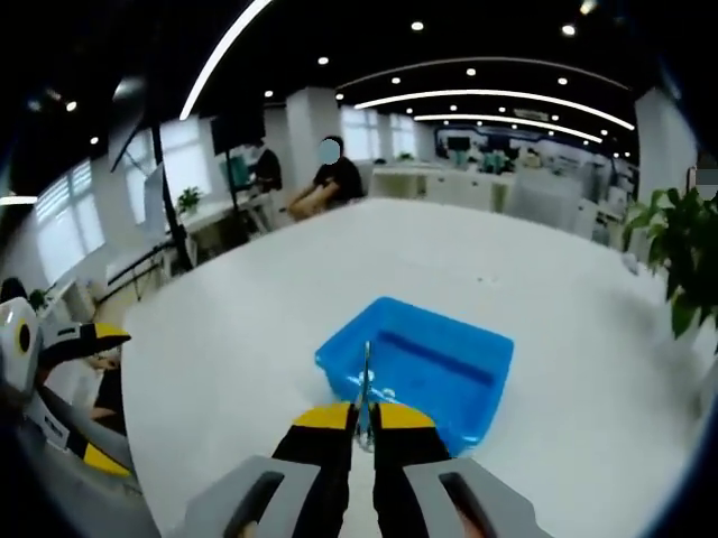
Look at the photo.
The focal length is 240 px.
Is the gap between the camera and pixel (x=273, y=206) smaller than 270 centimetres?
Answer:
yes
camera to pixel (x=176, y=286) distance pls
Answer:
around 51.9 centimetres
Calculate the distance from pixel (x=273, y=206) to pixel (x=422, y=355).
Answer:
around 222.4 centimetres
